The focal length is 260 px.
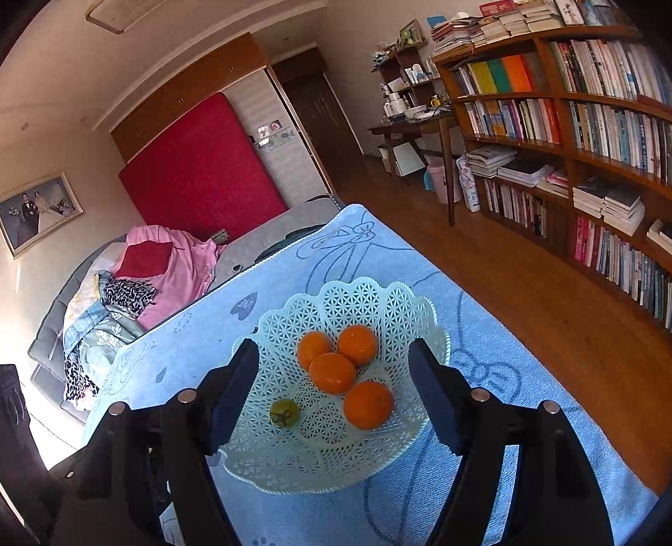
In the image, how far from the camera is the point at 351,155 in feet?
16.875

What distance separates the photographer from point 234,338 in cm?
38.3

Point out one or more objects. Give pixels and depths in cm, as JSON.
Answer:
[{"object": "wooden floor", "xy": [527, 287], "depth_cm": 102.4}, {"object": "green tomato", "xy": [284, 413], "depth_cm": 20.9}, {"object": "basket", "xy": [403, 304], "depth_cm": 23.3}]

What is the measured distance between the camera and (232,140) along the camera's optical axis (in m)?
2.582

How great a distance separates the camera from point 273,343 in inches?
11.03

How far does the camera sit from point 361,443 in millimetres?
174

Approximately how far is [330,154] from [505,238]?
4489mm

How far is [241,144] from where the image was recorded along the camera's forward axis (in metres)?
2.625

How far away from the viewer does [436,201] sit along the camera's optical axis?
212.9cm

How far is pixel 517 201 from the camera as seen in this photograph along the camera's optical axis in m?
1.265

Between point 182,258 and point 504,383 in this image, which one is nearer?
point 504,383

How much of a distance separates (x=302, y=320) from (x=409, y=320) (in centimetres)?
12.2

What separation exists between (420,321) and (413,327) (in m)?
0.010

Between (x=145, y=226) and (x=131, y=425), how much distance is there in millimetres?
2535

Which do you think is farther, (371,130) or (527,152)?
(371,130)

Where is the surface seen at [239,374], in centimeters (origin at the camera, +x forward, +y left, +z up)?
(9.2, 3.8, -4.0)

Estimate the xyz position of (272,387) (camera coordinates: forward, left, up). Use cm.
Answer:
(25.1, 6.6, -11.9)

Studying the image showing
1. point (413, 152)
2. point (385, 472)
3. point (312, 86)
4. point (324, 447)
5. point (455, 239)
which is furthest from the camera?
point (312, 86)
